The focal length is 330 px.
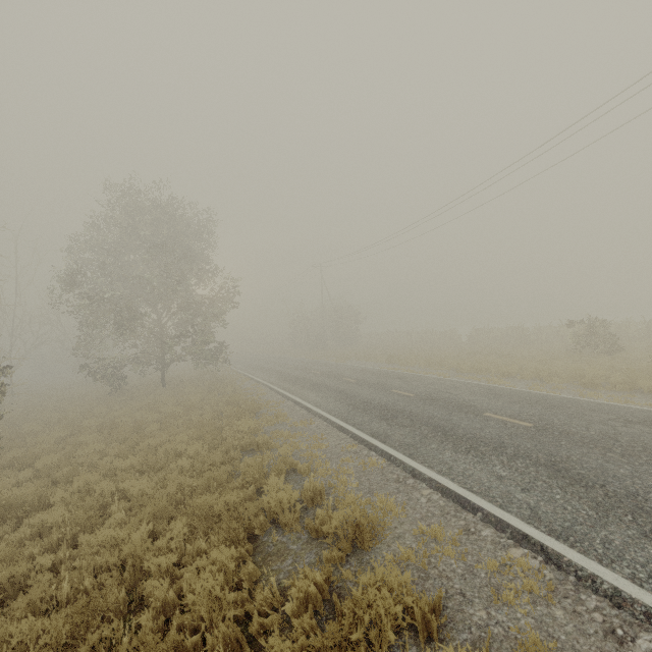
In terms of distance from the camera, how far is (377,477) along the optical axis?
24.2 feet

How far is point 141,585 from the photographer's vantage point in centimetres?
498

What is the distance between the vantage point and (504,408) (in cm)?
1036

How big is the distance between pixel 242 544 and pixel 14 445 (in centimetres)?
1244

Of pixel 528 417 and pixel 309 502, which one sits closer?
pixel 309 502

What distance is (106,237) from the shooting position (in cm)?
2039

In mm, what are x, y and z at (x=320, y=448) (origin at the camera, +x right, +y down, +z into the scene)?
(-163, 3563, 9461)

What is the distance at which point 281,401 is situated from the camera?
15766 mm

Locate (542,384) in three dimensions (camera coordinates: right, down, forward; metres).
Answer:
(9.15, 2.47, 13.77)

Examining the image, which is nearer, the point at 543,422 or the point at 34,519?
the point at 34,519

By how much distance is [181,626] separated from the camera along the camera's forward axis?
4105 mm

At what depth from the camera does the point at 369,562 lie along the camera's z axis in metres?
4.83

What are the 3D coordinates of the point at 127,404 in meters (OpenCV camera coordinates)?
(-11.53, 4.59, 18.97)

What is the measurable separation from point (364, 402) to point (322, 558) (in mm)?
8268

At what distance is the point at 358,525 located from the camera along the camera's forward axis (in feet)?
16.8

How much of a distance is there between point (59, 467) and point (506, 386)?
16.3m

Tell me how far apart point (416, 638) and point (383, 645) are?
50 centimetres

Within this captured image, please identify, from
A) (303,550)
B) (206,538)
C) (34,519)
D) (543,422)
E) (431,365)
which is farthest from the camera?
(431,365)

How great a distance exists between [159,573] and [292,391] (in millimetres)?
12578

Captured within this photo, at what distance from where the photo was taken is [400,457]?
789 cm

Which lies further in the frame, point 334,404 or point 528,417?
point 334,404

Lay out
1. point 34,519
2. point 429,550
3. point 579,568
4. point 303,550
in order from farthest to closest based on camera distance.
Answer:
1. point 34,519
2. point 303,550
3. point 429,550
4. point 579,568
